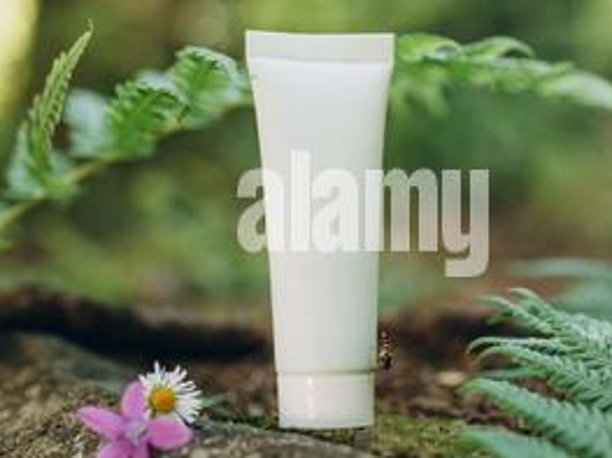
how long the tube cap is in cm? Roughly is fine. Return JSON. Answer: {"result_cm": 3}
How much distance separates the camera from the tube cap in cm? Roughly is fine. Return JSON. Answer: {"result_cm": 47}
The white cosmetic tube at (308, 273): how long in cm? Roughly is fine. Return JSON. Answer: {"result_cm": 12}
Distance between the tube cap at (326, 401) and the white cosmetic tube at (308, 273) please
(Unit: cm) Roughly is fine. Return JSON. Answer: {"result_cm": 4}
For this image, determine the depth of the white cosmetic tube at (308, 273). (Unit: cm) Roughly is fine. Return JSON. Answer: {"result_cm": 47}
